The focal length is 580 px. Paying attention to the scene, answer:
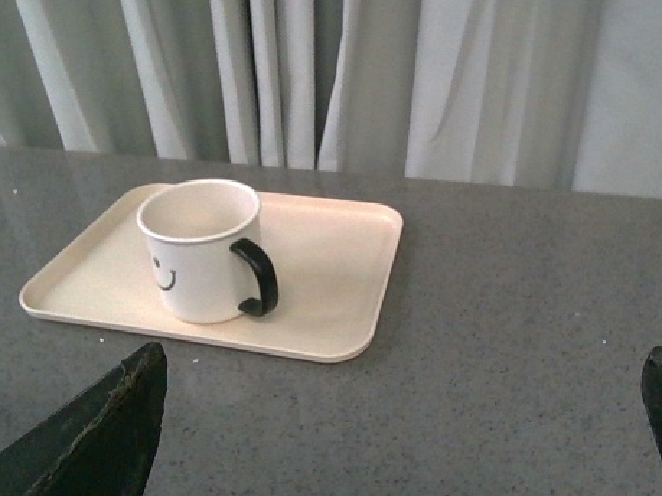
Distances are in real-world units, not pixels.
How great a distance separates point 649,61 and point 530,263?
0.737 feet

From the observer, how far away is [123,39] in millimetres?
692

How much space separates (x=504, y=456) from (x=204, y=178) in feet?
1.61

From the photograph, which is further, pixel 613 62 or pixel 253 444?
pixel 613 62

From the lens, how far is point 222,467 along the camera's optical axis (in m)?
0.36

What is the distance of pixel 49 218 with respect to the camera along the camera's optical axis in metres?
0.63

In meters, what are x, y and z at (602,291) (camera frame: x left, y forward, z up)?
(-0.237, 0.490, -0.038)

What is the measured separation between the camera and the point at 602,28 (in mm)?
533

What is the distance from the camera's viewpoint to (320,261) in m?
0.54

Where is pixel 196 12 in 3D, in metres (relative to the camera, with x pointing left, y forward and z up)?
(0.152, 0.651, 0.268)

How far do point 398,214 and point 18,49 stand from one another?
0.54 metres

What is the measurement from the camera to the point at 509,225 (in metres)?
0.59

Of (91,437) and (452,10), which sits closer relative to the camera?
(91,437)

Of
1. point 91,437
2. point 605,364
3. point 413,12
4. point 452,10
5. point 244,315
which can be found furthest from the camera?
point 413,12

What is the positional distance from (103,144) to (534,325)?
0.60 m

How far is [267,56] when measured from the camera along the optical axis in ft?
2.06

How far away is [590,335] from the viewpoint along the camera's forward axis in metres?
0.45

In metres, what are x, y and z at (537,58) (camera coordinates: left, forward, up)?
(-0.207, 0.561, 0.190)

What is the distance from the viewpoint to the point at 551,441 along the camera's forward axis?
0.36m

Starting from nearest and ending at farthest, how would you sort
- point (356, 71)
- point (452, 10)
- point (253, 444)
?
point (253, 444) < point (452, 10) < point (356, 71)

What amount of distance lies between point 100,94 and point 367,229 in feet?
1.35

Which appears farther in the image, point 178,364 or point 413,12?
point 413,12

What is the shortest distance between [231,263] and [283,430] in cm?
12.8
